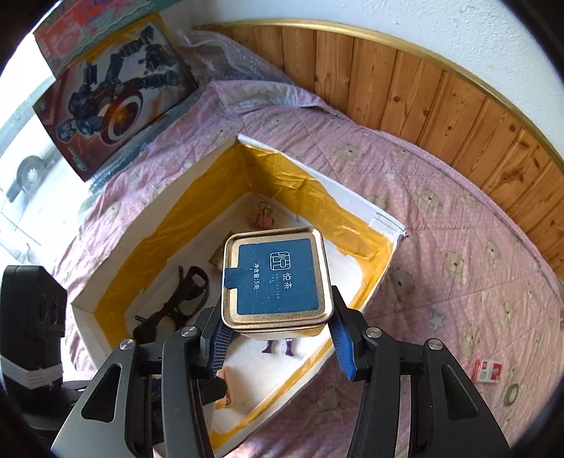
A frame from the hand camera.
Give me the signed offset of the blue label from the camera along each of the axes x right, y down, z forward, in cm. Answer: (-0.3, 2.0, 9.2)
